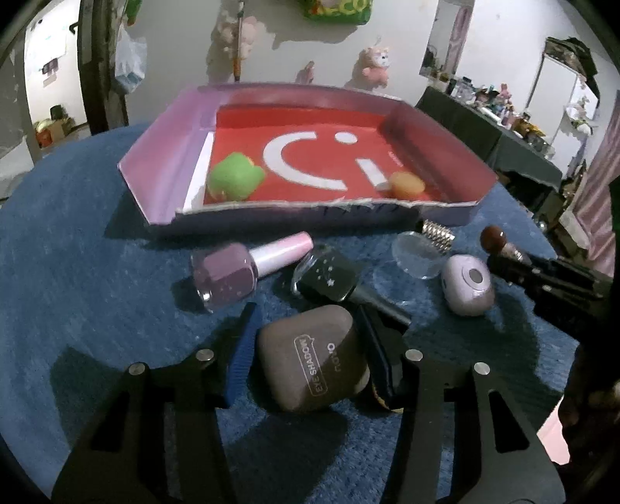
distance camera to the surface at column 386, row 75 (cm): 103.6
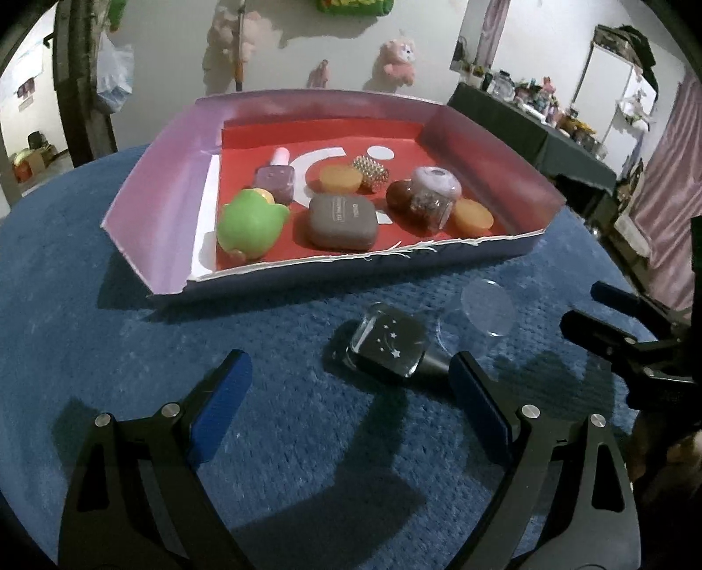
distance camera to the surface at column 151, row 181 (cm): 13.5
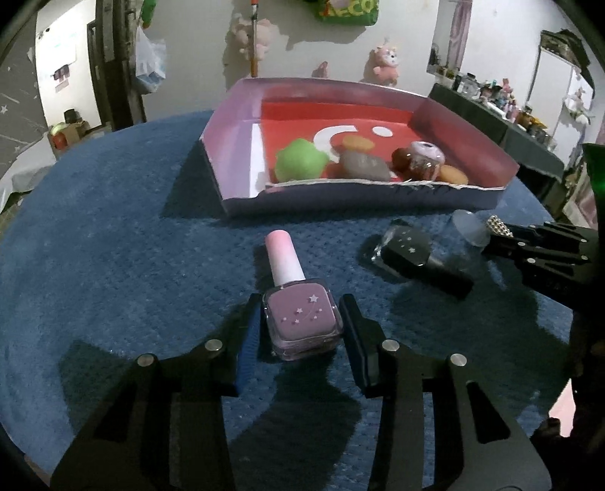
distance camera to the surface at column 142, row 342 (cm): 10.6
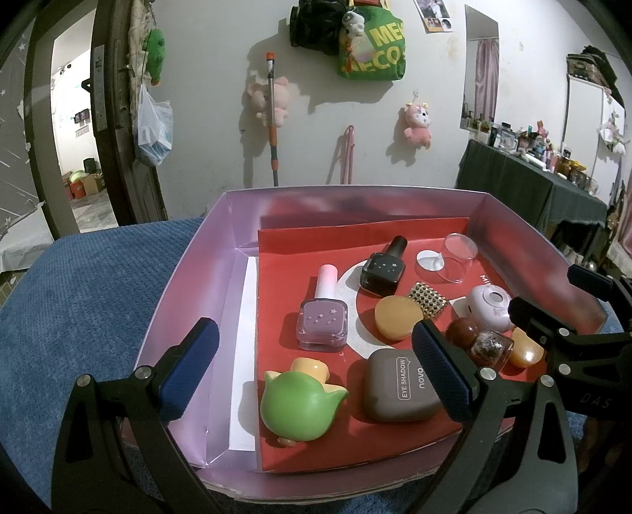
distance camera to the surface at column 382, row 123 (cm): 112.1
